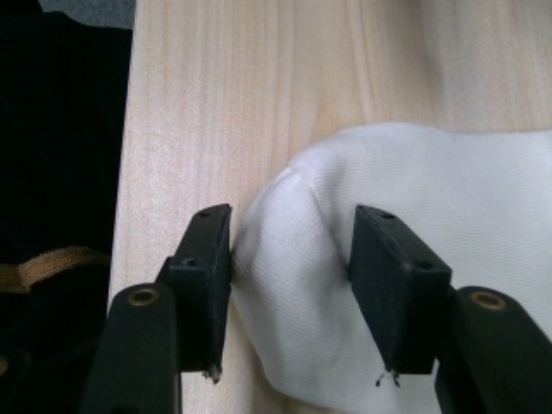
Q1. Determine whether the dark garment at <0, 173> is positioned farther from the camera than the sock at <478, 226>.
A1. Yep

